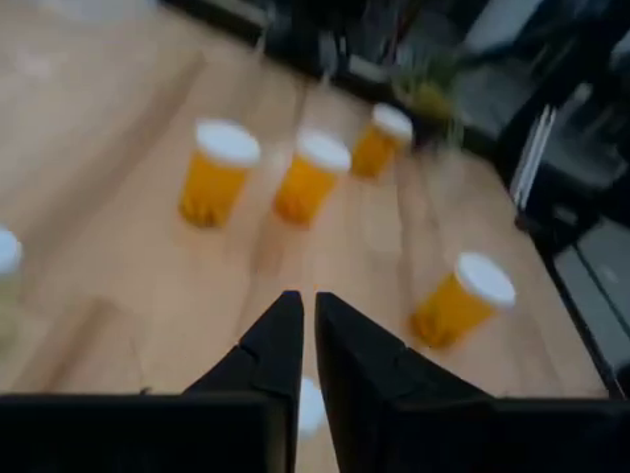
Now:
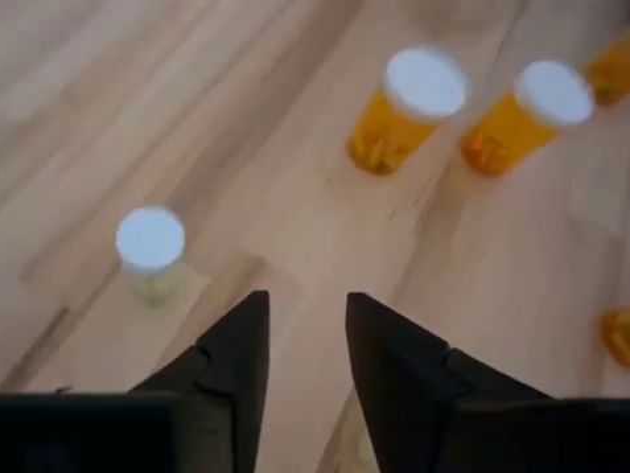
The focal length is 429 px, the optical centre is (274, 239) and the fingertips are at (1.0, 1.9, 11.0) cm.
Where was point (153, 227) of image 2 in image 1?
out of view
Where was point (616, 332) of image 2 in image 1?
[420, 323]
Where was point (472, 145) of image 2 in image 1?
[280, 200]
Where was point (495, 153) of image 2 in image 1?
[299, 203]
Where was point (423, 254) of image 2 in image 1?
[257, 286]
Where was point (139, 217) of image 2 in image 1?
out of view
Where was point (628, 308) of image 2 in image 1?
[422, 302]
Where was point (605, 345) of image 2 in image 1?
[416, 334]
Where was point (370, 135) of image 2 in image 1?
[195, 190]
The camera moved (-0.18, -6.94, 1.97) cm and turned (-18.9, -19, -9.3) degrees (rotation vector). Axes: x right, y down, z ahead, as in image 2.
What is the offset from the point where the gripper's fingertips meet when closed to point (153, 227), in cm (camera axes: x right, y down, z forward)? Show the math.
In image 1: out of view, so can't triangulate
Estimated depth ≈ 17.1 cm
Right of the camera = (x - centre x) · depth / focal length = (153 - 274) · 17.1 / 429 = -4.8 cm
Down from the camera = (y - centre y) · depth / focal length = (227 - 239) · 17.1 / 429 = -0.5 cm
Offset = (right, down, depth) - fingertips = (-4.8, -0.5, 17.1) - (1.0, 1.9, 11.0) = (-5.8, -2.4, 6.1) cm
Between the fingers? no
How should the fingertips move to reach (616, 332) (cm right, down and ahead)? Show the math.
In image 1: (420, 323)
Lens distortion: small
Without the rotation = (420, 323) rotated by (18.9, 19, 9.3) degrees = (594, 221)
Shift in y = 221 - 332 = -111 px
Pixels from centre = 221 - 239 = -18 px
Depth = (focal length · move down - pixels from centre · move ahead) / shift = (429 · (-6.94) - (-18) · 1.97) / (-111) = (-2977.26 - (-35.46)) / (-111) = -2941.8 / (-111) = 26.5 cm
Right of the camera ≈ 21.4 cm
Down from the camera ≈ 5.8 cm
Offset = (right, down, depth) - fingertips = (21.4, 5.8, 26.5) - (1.0, 1.9, 11.0) = (20.4, 3.9, 15.5) cm
Between the fingers? no
